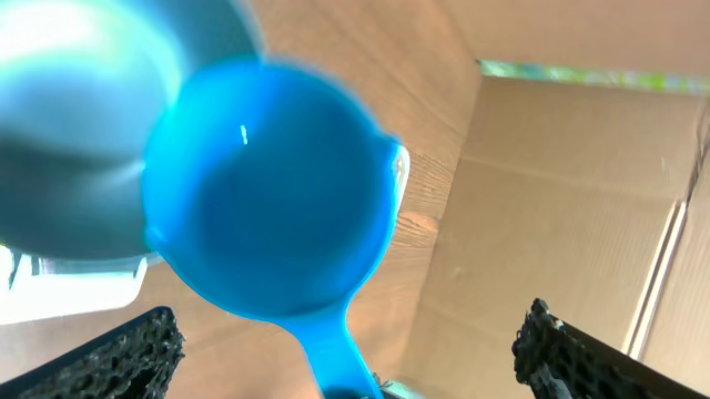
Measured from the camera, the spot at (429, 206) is 31.5 in away.
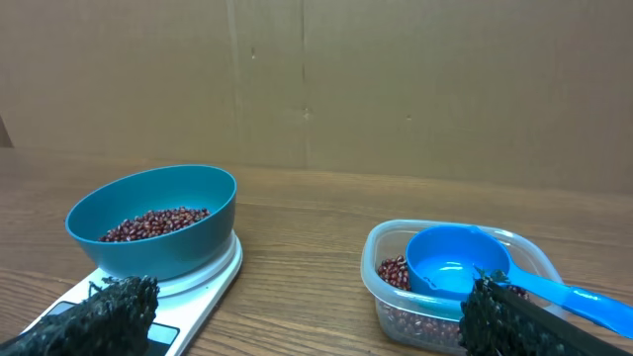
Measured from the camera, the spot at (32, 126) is 31.7 in away.
